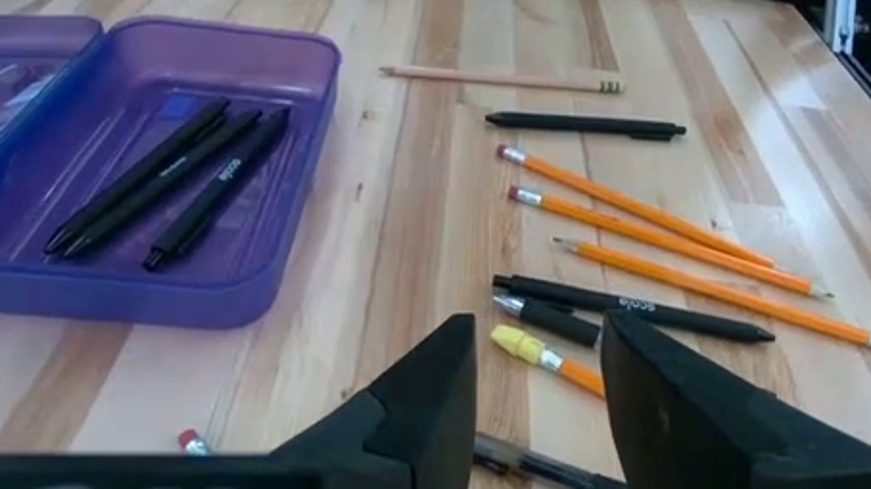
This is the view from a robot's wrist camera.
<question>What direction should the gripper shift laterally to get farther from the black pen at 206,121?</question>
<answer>right</answer>
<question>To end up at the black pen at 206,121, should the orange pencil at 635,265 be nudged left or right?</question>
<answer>left</answer>
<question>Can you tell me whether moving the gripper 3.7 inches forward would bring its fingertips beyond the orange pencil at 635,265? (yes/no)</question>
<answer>no</answer>
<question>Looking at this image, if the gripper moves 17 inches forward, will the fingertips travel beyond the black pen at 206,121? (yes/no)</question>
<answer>yes</answer>
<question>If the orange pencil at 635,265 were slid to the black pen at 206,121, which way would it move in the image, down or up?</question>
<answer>up</answer>
